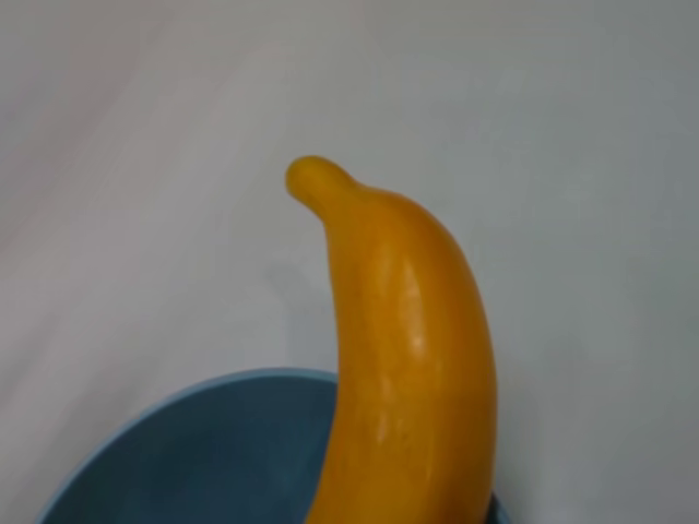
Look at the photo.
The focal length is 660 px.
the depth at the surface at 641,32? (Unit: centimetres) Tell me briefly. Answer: The surface at 641,32 sits about 33.3 cm away.
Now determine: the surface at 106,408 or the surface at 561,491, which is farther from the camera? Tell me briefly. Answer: The surface at 106,408 is deeper.
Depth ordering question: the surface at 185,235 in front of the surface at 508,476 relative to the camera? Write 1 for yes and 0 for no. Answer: 0
